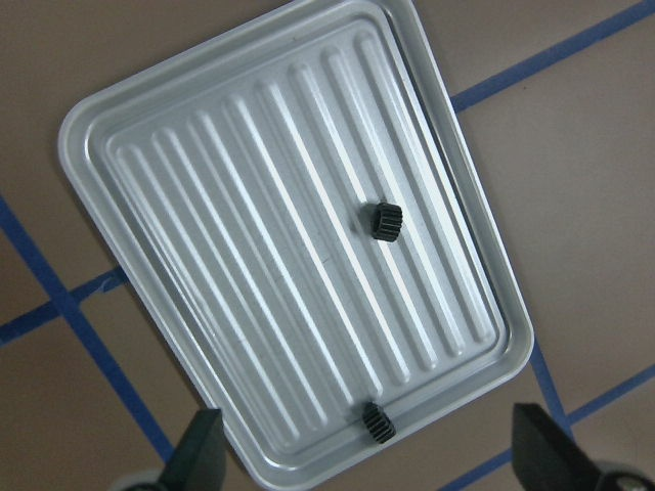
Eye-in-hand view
Say the depth of point <287, 426>. Tell me briefly. -> Close to 0.305 m.
Which is nearer to us in this shot, point <608, 148> or point <193, 115>? Tell me briefly. -> Point <193, 115> is nearer the lens.
If I'm looking through this camera, how far away is point <581, 132>? Tell me briefly. -> Maybe 0.300 m.
Find the distance between point <72, 133> and the camera. Tell me briefly. -> The depth is 0.245 m.
I want to know how far point <287, 426> is from point <252, 212>. Tell me briefly. -> Approximately 0.140 m.
Range to point <252, 212>? Tell me briefly. -> That's 0.273 m.
